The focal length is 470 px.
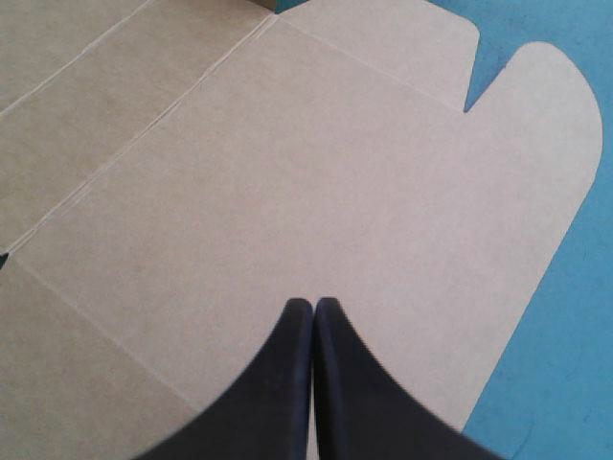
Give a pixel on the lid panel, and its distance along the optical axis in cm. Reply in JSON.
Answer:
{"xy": [288, 172], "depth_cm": 33.2}

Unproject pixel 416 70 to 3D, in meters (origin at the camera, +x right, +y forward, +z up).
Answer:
(0.089, 0.381, 0.110)

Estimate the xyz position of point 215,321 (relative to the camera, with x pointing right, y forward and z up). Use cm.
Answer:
(-5.4, 28.1, -6.8)

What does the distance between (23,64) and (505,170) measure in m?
0.37

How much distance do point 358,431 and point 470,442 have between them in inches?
0.58

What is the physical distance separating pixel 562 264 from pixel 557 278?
1.1 centimetres

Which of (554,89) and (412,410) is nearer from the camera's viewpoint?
(412,410)

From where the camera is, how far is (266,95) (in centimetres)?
36.3

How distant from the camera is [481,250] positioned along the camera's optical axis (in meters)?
0.31

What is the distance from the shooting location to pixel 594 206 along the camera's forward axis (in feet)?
1.08

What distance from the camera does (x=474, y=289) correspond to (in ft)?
0.98

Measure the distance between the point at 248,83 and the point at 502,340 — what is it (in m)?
0.25

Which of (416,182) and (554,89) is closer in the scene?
(416,182)

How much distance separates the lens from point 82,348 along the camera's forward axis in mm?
271

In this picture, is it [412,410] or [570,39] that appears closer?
[412,410]

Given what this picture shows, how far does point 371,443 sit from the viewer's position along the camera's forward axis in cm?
6.2

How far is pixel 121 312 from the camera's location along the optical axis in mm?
281

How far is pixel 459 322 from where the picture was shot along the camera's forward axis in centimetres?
28.7
